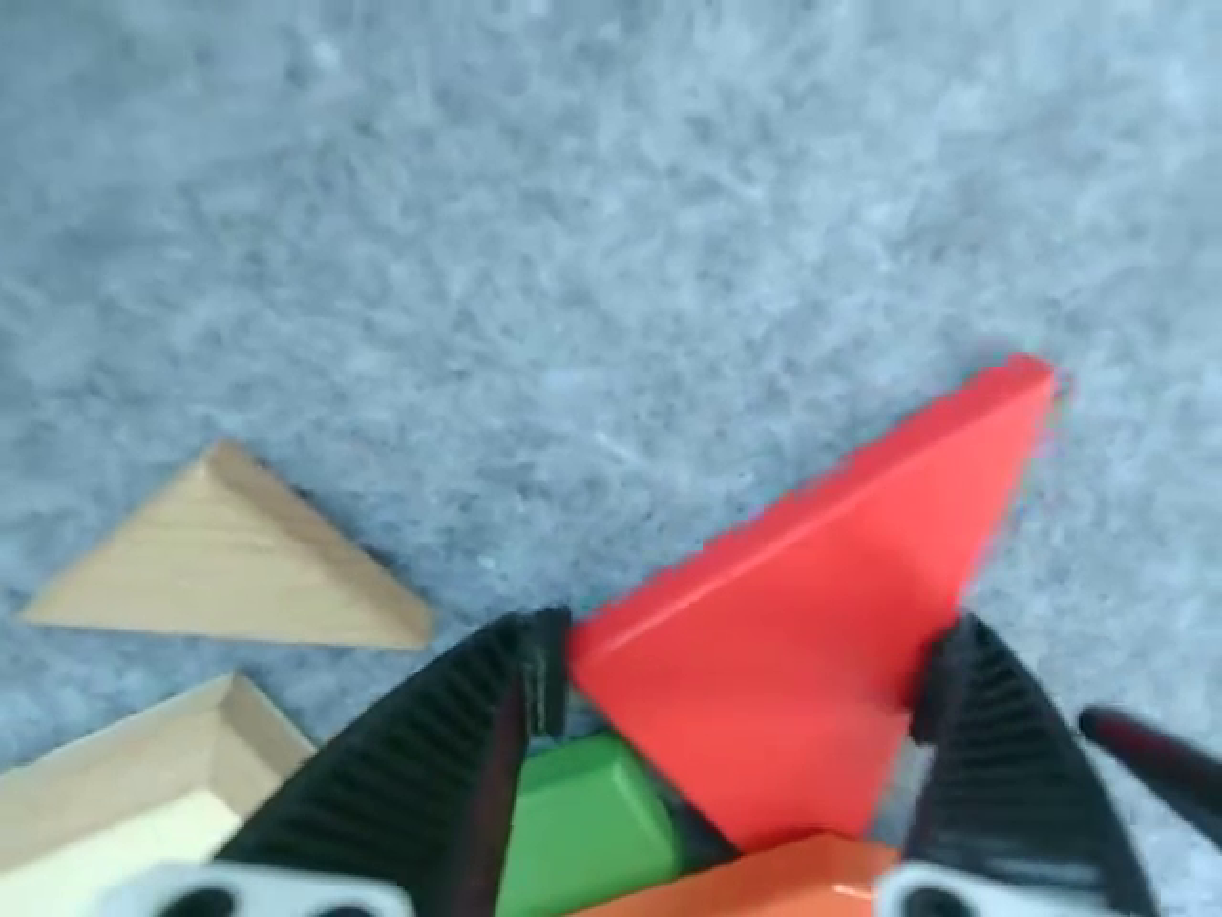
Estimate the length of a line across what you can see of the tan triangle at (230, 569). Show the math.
Actual size ≈ 2.3 cm
Endpoints: (225, 637), (239, 447)
Apparent size = √((239 − 225)² + (637 − 447)²) = 191 px
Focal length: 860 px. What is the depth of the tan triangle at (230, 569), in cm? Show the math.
Depth = focal length × actual size ÷ apparent size = 860 × 2.3 ÷ 191 = 10.4 cm
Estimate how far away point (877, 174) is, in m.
0.089
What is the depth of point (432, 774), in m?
0.087
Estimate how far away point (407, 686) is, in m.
0.096
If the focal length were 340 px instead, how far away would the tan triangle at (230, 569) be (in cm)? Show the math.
Depth = focal length × actual size ÷ apparent size = 340 × 2.3 ÷ 191 = 4.1 cm
